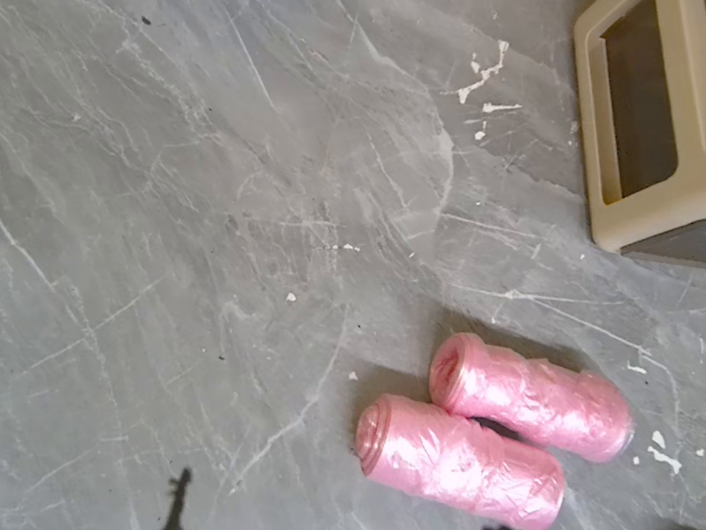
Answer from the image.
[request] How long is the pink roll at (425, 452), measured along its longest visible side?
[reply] about 0.103 metres
